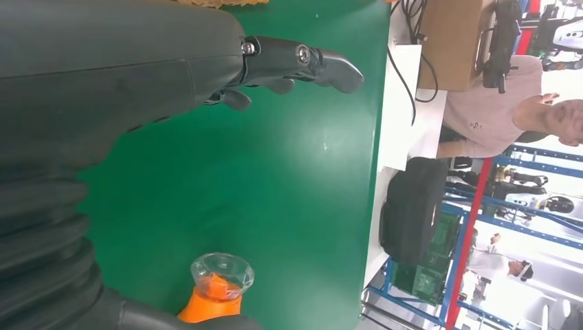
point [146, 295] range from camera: 265 mm
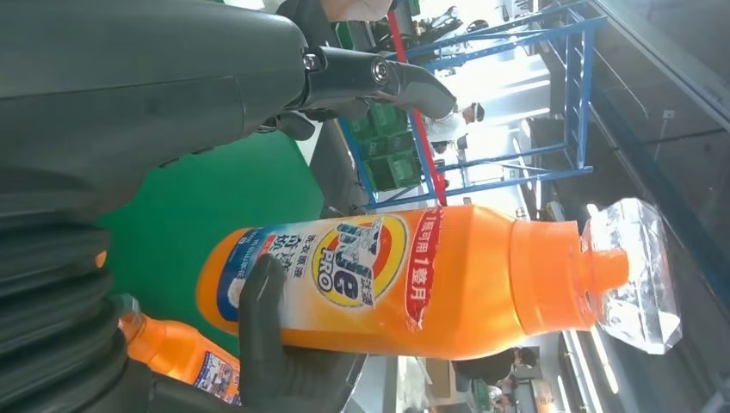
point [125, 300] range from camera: 349 mm
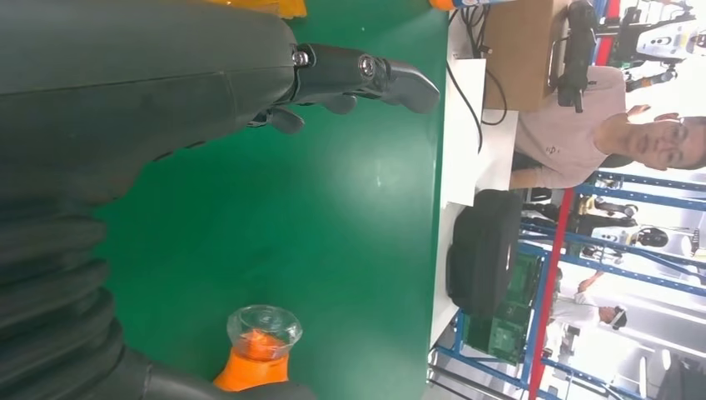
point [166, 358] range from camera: 264 mm
